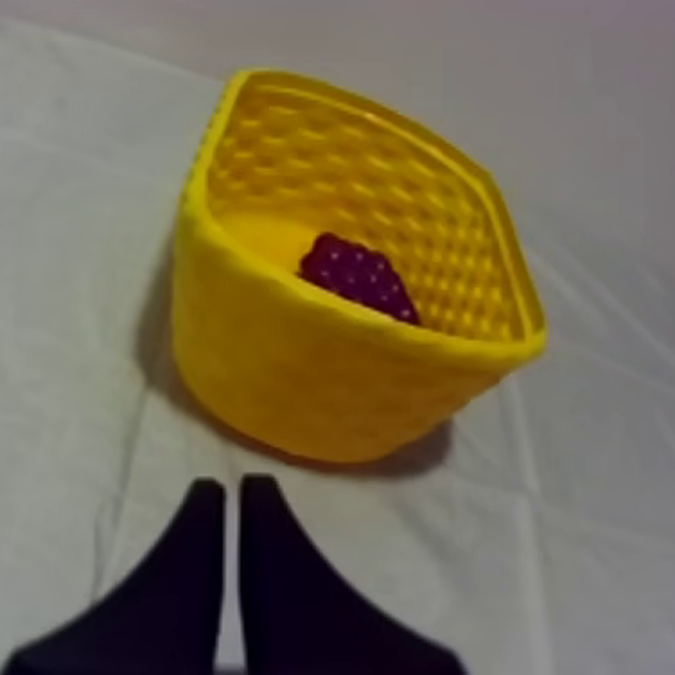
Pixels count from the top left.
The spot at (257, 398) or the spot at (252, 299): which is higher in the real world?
It's the spot at (252, 299).
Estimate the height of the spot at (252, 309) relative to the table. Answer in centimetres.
It's 9.0 cm up.
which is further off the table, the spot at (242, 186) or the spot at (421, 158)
The spot at (421, 158) is higher.
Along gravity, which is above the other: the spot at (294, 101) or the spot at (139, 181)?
It's the spot at (294, 101).
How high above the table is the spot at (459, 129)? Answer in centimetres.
It's 3.8 cm up.
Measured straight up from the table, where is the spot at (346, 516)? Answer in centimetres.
It's 0.0 cm up.
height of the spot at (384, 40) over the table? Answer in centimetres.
Its height is 8.9 cm.
